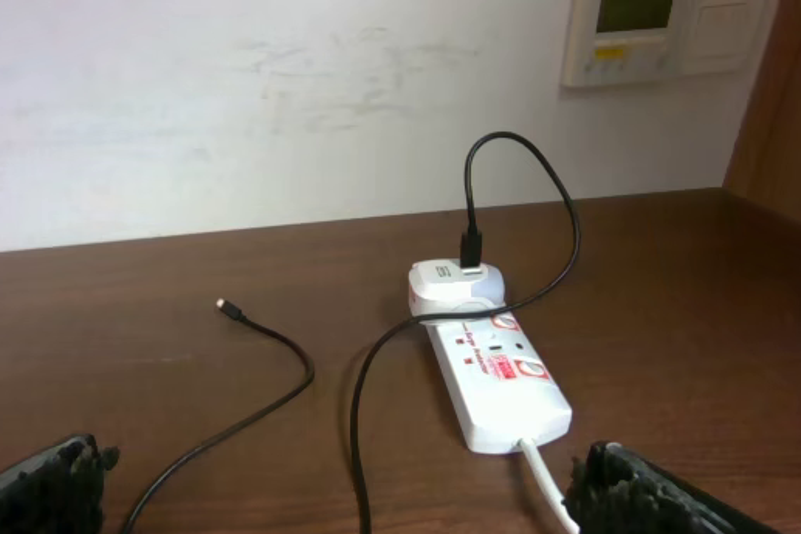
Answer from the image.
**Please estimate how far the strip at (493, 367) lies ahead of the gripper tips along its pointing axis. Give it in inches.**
8.1 in

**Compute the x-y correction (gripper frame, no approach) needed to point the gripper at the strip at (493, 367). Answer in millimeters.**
96 mm right, then 120 mm down

